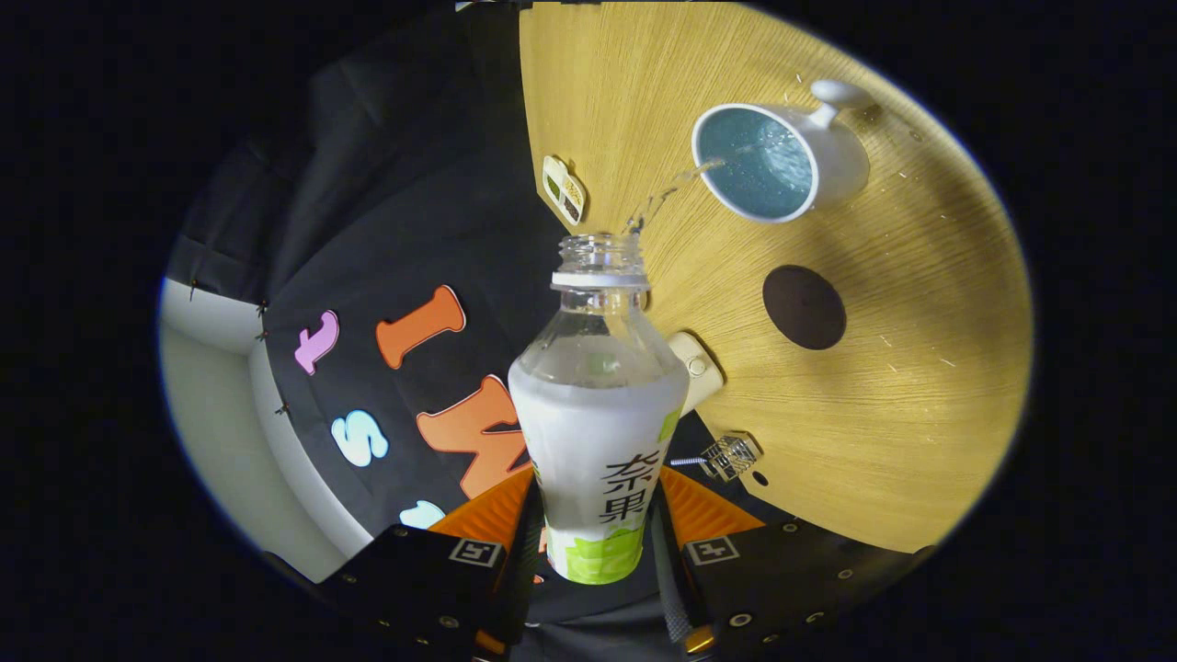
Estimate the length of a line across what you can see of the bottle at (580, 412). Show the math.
Actual size ≈ 5.6 cm
Endpoints: (520, 426), (691, 387)
Size in pixels = √((691 − 520)² + (426 − 387)²) = 175 px
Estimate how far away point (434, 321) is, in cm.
76.6
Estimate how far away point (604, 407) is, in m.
0.079
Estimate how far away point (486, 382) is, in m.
0.745
